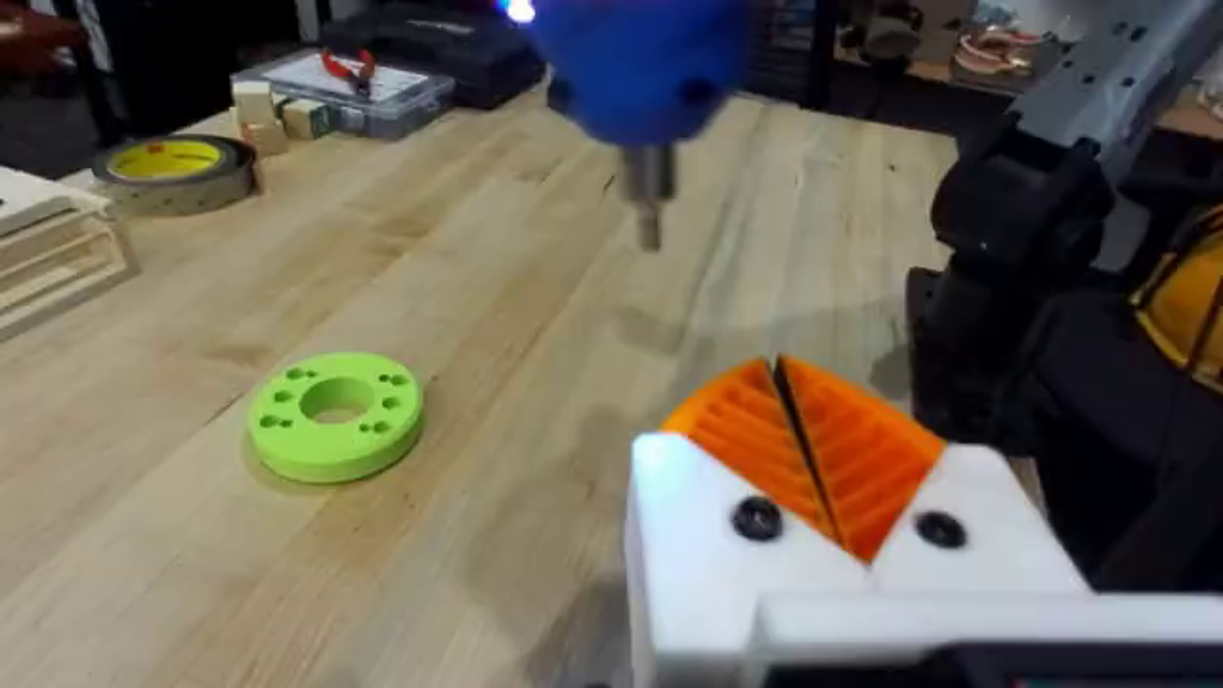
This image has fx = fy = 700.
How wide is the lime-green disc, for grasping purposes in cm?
9
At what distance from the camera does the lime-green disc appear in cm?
39
